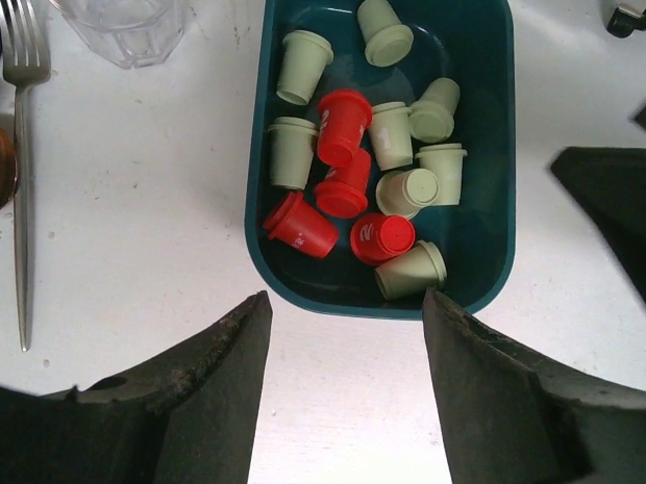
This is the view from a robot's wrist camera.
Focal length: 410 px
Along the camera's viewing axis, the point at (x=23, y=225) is 25.7 cm out.
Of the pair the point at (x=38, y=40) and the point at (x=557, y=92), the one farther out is the point at (x=557, y=92).
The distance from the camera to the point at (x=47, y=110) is 27.0 cm.
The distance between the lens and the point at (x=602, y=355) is 33.1 cm.
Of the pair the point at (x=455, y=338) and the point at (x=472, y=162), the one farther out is the point at (x=472, y=162).
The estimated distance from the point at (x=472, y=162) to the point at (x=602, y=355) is 19.7 cm.
